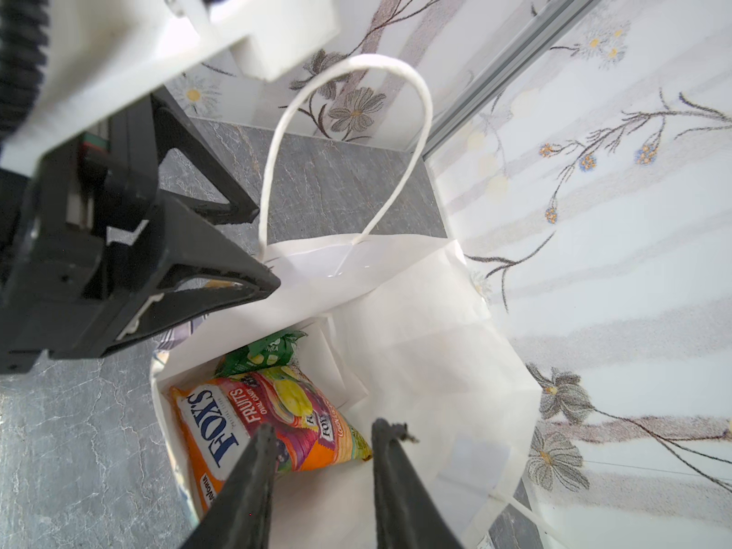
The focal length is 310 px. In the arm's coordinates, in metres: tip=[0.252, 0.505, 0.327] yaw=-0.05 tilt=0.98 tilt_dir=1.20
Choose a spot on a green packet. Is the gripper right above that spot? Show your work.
Green packet: pixel (266, 353)
Where the gripper would land: (223, 429)
Gap right in the picture ≈ 0.046 m
Gap up in the picture ≈ 0.065 m
Picture right, in the arm's axes = (cos(yaw), sin(yaw)) = (cos(-0.05), sin(-0.05)) = (0.999, -0.050)
Picture up, in the arm's axes = (-sin(yaw), cos(yaw)) = (0.050, 0.999)
Move = gap right * picture right + gap up * picture up = 0.046 * (0.999, -0.050) + 0.065 * (0.050, 0.999) = (0.049, 0.063) m
Target = tip + move = (0.252, 0.505) + (0.049, 0.063) = (0.301, 0.568) m
Length of the move = sqrt(0.049^2 + 0.063^2) = 0.080 m
Lined up (within 0.02 m)? 0.080 >= 0.02, so no
